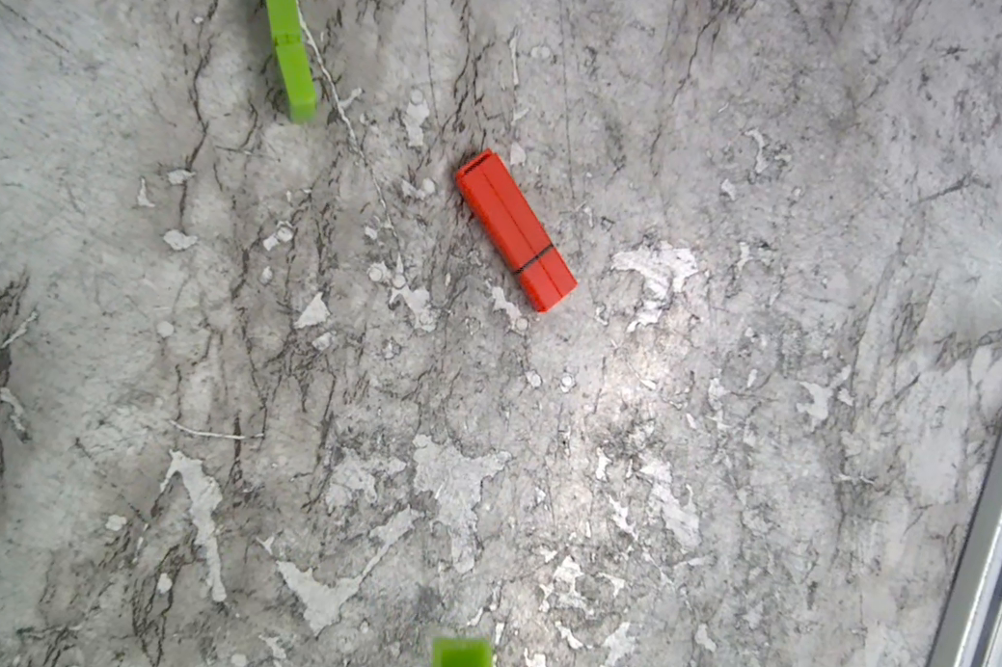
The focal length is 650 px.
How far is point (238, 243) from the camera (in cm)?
20.9
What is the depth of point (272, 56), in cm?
21.0
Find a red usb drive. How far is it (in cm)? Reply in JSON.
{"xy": [488, 187], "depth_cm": 22.1}
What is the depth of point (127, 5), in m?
0.199
